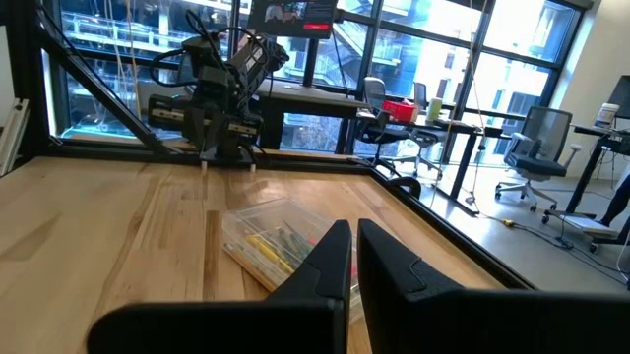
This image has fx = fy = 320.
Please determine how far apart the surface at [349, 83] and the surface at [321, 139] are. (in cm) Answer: 82.7 centimetres
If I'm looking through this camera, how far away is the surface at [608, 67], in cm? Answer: 413.5 centimetres
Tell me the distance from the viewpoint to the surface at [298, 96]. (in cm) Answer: 110.1 centimetres
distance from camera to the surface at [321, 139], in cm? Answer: 336.9 centimetres
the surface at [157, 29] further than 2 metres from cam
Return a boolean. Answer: True
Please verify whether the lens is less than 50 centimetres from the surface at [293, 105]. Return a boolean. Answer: False
